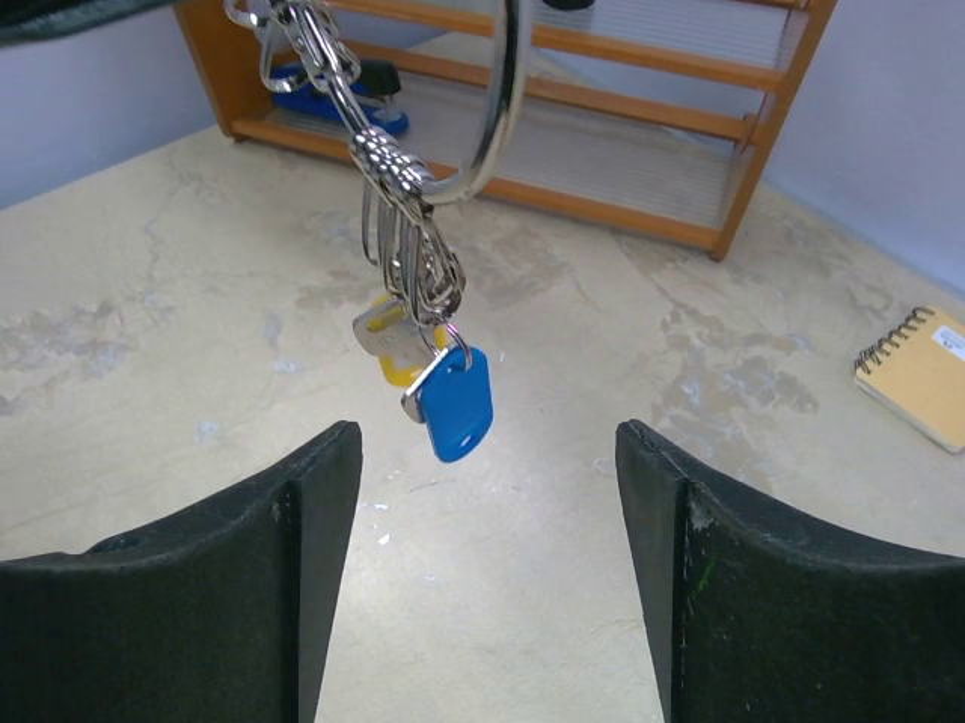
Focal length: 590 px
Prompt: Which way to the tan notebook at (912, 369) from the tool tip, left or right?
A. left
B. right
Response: B. right

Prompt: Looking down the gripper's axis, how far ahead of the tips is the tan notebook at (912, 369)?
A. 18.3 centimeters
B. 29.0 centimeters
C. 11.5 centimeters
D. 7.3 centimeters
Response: A. 18.3 centimeters

